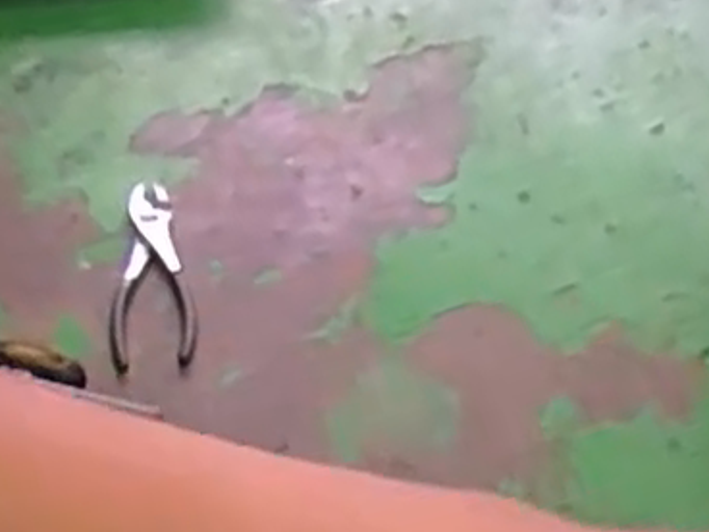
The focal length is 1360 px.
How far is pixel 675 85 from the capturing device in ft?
4.08

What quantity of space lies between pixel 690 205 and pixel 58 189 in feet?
1.77

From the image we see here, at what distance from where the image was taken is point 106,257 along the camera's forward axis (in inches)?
44.17

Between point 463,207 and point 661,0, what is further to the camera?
point 661,0

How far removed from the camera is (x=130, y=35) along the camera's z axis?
1360mm

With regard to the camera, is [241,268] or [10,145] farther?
[10,145]

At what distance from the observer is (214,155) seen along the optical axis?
47.93 inches

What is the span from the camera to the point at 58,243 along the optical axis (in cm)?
114.5

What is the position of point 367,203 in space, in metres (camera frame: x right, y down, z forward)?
(0.010, -0.053, 1.151)

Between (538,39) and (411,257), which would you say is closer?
(411,257)

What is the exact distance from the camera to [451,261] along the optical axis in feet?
3.63

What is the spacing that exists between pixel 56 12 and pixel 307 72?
11.56 inches

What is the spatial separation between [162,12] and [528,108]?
386 mm

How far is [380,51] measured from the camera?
131.1 centimetres

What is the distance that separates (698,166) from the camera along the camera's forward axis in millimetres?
1183

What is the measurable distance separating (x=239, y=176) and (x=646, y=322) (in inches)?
14.75

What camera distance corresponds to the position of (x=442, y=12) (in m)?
1.35

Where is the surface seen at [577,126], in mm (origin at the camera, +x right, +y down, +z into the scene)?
(197, -124, 1224)

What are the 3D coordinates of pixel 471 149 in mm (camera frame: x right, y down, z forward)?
(101, -101, 1189)

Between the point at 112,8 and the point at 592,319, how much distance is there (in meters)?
0.60

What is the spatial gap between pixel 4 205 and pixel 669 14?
646mm
